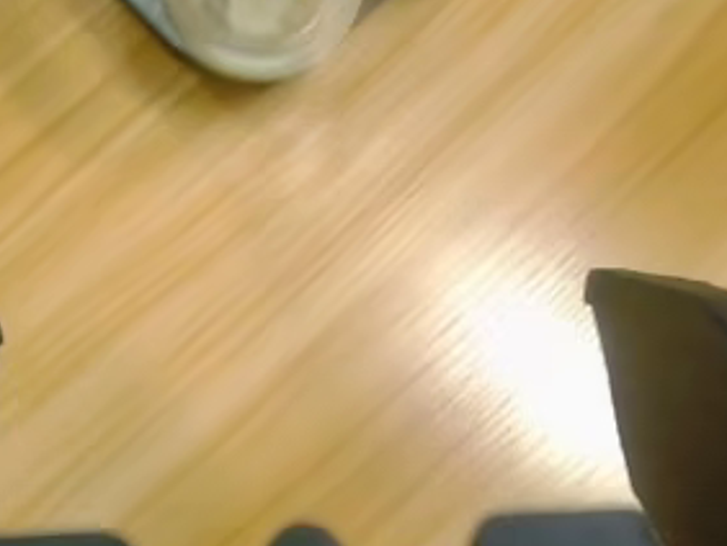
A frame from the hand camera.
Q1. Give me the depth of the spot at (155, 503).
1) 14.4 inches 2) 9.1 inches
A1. 2)

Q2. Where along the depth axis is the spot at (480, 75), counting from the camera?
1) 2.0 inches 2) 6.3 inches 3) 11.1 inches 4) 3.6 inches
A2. 3)

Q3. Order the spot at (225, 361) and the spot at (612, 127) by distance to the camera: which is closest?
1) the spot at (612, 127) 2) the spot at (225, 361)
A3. 2)

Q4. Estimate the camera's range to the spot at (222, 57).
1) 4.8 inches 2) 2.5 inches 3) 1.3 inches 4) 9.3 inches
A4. 4)

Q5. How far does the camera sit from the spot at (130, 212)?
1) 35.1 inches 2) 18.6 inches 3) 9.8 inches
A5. 3)

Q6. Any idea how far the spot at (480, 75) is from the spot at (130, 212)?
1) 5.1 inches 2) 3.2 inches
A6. 1)

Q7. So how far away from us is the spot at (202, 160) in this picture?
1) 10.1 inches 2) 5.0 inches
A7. 1)

